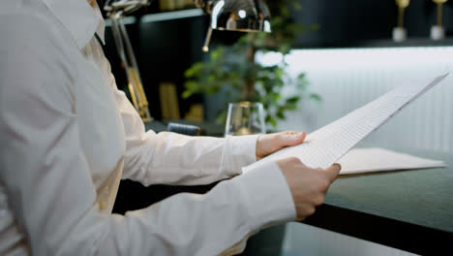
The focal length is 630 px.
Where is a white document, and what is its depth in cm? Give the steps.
Location: (349, 127)
Opposite edges: (245, 170), (446, 75)
Size in the image = √((446 − 245)² + (170 − 75)²) = 222 px
Actual size ≈ 29.5 cm
Depth = focal length × actual size ÷ size in the image = 630 × 29.5 ÷ 222 = 83.7 cm
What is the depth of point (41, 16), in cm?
73.6
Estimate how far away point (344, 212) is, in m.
0.815
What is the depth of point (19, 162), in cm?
70.4
